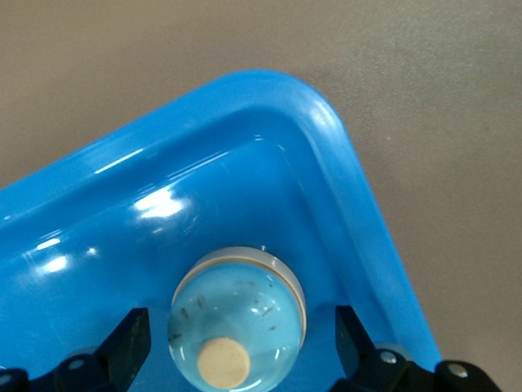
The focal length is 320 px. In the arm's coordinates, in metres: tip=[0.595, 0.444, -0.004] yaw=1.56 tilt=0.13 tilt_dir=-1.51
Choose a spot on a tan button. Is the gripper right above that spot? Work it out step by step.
Tan button: at (223, 363)
Spot straight below the gripper: (242, 312)
Offset right in the image ≈ 0.002 m
Offset up in the image ≈ 0.003 m
Image right, in the arm's axes = (cos(yaw), sin(yaw)) = (cos(1.56), sin(1.56)) = (0.011, 1.000)
Image up, in the arm's axes = (-sin(yaw), cos(yaw)) = (-1.000, 0.011)
Move = offset right × image right + offset up × image up = 0.002 × (0.011, 1.000) + 0.003 × (-1.000, 0.011) = (-0.003, 0.002) m
New position = tip + move = (0.595, 0.444) + (-0.003, 0.002) = (0.592, 0.446) m
Distance to move = √((-0.003)² + 0.002²) = 0.004 m
Lined up (within 0.02 m)? 0.004 < 0.02, so yes
